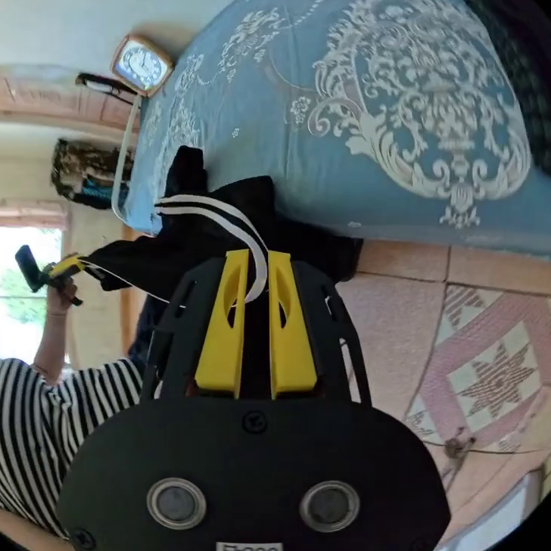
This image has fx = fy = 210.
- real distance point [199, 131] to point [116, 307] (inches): 145
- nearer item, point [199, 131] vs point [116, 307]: point [199, 131]
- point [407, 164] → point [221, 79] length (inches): 24
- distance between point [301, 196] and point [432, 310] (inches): 27
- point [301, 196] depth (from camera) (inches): 12
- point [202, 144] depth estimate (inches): 20
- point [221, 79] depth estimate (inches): 18
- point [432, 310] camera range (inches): 26
